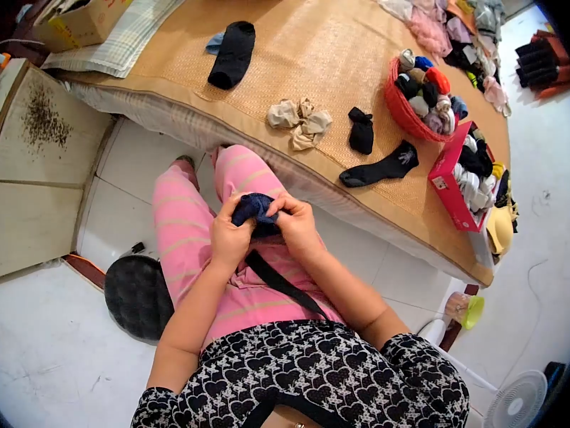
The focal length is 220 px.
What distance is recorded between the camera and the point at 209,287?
335 millimetres

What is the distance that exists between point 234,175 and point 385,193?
1.247ft

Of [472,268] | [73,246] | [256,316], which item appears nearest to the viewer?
[256,316]

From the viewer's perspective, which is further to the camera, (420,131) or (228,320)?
(420,131)

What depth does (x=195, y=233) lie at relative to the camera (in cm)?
42.7

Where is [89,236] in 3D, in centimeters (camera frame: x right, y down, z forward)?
(-98.5, 11.8, 78.2)

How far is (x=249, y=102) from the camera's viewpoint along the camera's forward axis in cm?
47.0

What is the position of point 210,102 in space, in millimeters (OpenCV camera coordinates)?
(-169, -258, 441)

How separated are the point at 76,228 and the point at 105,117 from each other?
588 mm

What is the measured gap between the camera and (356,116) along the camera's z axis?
0.50 metres

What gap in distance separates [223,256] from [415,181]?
54.7 centimetres

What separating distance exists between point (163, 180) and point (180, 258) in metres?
0.19

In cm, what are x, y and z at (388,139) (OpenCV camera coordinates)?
(29.0, -20.5, 53.9)

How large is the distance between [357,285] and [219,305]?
246 millimetres

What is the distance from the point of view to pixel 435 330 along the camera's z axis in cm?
111.9

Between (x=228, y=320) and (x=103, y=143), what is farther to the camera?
(x=103, y=143)

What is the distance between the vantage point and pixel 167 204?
430 millimetres

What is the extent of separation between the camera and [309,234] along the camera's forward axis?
344mm

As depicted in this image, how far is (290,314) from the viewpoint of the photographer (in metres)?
0.33

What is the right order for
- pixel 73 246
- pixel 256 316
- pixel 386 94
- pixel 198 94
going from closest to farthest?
pixel 256 316 < pixel 198 94 < pixel 386 94 < pixel 73 246

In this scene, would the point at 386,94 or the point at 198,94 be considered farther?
the point at 386,94

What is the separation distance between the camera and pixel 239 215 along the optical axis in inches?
14.04

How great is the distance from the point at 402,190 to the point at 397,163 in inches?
3.01
